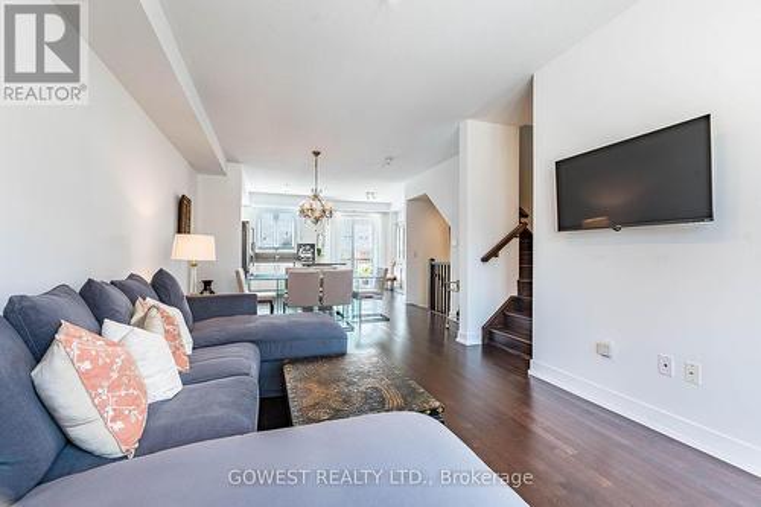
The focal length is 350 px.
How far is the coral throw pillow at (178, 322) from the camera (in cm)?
220.7
